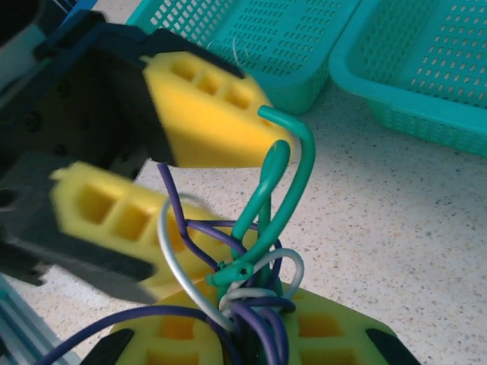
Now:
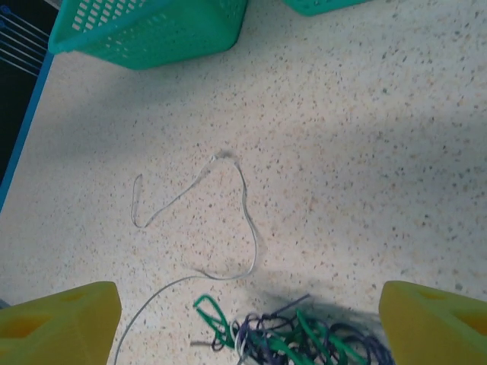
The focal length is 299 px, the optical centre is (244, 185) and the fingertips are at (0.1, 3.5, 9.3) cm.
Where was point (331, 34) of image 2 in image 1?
[398, 155]
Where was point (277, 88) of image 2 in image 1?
[334, 179]
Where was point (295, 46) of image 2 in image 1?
[363, 147]
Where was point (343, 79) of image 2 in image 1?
[397, 204]
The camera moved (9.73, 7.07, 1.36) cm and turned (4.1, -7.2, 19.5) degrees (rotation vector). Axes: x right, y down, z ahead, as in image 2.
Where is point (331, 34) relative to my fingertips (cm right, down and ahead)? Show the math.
Same point in image 1: (398, 155)
Lens distortion: small
Without the rotation = (398, 155) rotated by (-4.1, 7.2, -19.5) degrees = (429, 115)
Disparity in x = 429 - 331 = 98 px
Pixels from centre = 429 - 244 = 185 px
Depth = (focal length * move right - pixels from centre * move ahead) / disparity = (299 * 9.73 - 185 * 1.36) / 98 = (2909.27 - 251.6) / 98 = 2657.67 / 98 = 27.1 cm
Right of the camera ~ 8.0 cm
Down from the camera ~ -13.9 cm
Offset = (right, down, depth) - fingertips = (8.0, -13.9, 27.1) - (0.1, 3.5, 9.3) = (7.9, -17.4, 17.8) cm
Would the fingertips close on that exact spot? no
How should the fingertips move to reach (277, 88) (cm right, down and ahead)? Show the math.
Same point in image 1: (334, 179)
Lens distortion: small
Without the rotation = (334, 179) rotated by (-4.1, 7.2, -19.5) degrees = (372, 163)
Disparity in x = 372 - 277 = 95 px
Pixels from centre = 372 - 244 = 128 px
Depth = (focal length * move right - pixels from centre * move ahead) / disparity = (299 * 9.73 - 128 * 1.36) / 95 = (2909.27 - 174.08) / 95 = 2735.19 / 95 = 28.8 cm
Right of the camera = (x - centre x) * depth / focal length = (277 - 244) * 28.8 / 299 = 3.2 cm
Down from the camera = (y - centre y) * depth / focal length = (88 - 185) * 28.8 / 299 = -9.3 cm
Offset = (right, down, depth) - fingertips = (3.2, -9.3, 28.8) - (0.1, 3.5, 9.3) = (3.1, -12.8, 19.5) cm
Would the fingertips close on that exact spot? no
